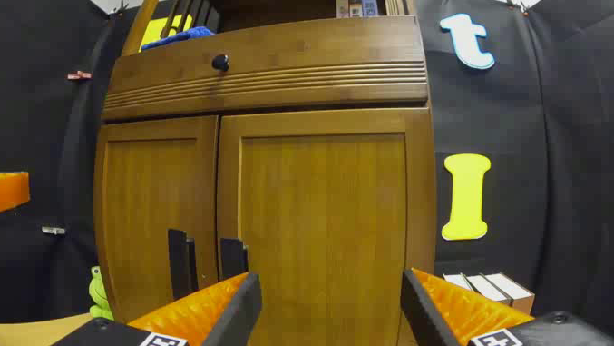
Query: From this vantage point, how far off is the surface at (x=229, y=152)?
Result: Its depth is about 15.1 inches.
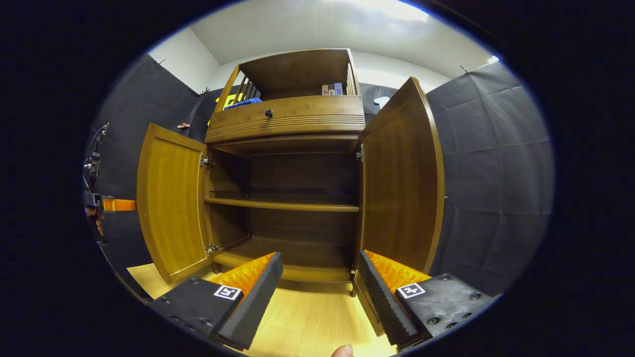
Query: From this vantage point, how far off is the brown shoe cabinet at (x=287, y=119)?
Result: Its depth is about 17.5 inches.
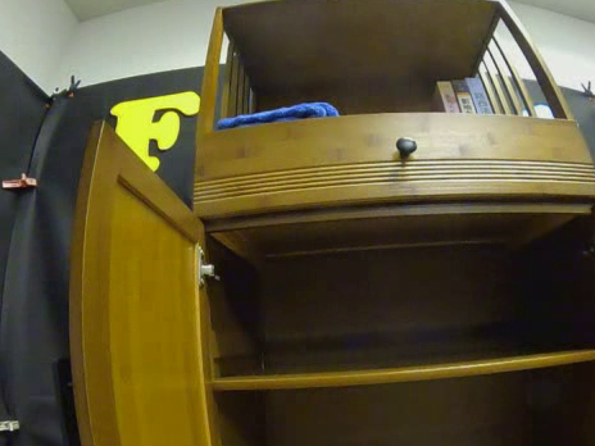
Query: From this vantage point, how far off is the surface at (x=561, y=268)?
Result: Its depth is about 22.7 inches.
